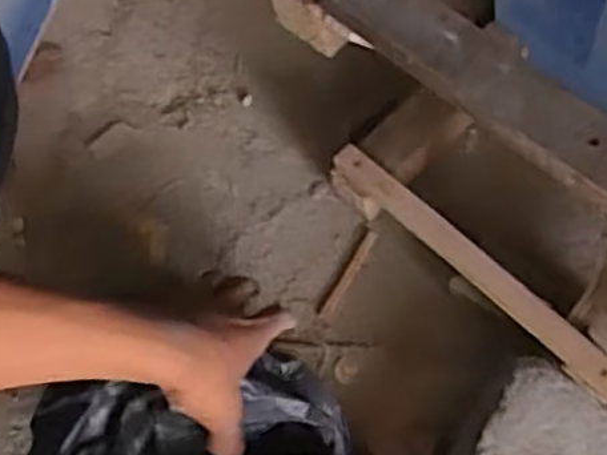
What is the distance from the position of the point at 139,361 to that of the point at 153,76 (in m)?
0.398

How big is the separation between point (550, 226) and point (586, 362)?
0.562 feet

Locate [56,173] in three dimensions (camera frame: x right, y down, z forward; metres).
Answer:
(-0.213, -0.047, 0.725)

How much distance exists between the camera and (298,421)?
1.858 feet

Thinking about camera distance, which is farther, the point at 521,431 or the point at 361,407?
the point at 361,407

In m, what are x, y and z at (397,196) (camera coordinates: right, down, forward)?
(0.074, -0.025, 0.638)

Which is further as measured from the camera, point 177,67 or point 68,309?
point 177,67

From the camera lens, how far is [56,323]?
1.283ft

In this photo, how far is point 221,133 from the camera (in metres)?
0.735

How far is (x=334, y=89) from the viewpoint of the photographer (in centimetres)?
74.2

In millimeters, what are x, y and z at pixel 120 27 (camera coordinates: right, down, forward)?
(-173, -190, 791)

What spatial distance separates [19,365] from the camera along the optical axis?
0.385 meters

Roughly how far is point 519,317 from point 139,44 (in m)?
0.440

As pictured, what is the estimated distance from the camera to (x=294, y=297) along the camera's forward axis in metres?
0.667

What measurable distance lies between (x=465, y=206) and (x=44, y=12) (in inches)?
17.14

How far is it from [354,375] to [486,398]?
0.104 meters

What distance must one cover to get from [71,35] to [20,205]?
17.8 cm

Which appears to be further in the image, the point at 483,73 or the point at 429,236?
the point at 429,236

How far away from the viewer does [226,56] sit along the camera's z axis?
30.31 inches

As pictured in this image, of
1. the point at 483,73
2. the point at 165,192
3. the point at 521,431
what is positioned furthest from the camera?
the point at 165,192

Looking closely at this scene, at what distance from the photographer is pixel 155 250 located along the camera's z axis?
2.293 feet

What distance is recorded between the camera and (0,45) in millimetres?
391

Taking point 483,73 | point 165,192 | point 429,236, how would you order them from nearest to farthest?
point 483,73 < point 429,236 < point 165,192
